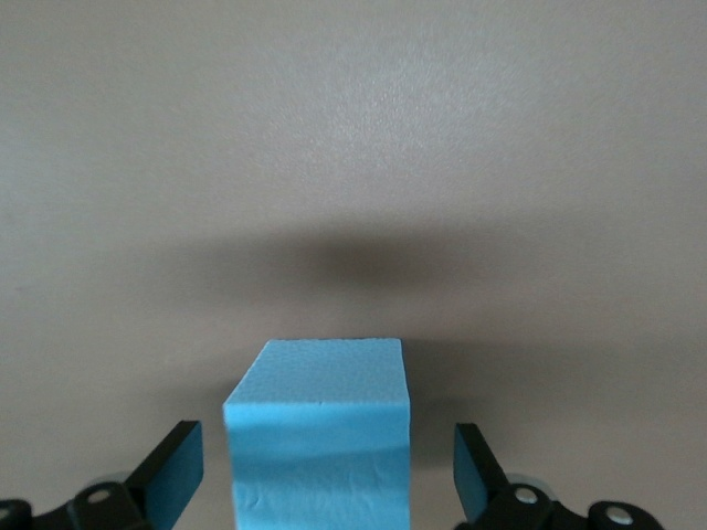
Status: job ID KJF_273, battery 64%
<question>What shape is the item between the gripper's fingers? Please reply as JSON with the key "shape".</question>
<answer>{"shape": "rectangular block"}</answer>
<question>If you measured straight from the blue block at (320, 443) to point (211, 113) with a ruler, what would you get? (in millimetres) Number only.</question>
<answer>123</answer>
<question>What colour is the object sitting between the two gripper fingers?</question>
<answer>It is light blue.</answer>
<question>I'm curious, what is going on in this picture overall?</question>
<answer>A light blue block with a foam-like texture sits on a plain greyish surface between two black gripper fingers. Soft shadows fall on the surface behind and beside it, and nothing else is in view.</answer>
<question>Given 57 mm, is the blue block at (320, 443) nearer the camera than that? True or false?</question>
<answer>false</answer>
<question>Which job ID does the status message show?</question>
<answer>KJF_273</answer>
